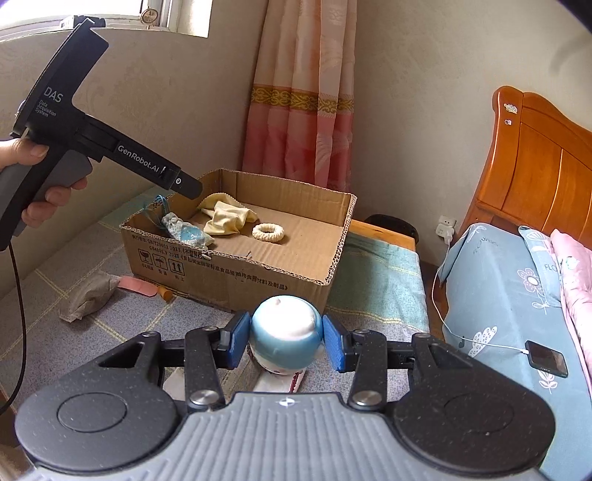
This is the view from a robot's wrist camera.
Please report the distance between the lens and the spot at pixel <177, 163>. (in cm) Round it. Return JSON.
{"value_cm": 63}

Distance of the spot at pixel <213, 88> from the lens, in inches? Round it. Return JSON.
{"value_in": 25}

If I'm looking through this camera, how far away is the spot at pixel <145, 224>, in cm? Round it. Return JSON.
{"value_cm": 33}

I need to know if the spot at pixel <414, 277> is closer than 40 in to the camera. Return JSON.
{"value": true}

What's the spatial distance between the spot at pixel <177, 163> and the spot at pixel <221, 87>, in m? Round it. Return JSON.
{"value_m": 0.26}

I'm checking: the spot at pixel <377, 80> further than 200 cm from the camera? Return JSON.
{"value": false}

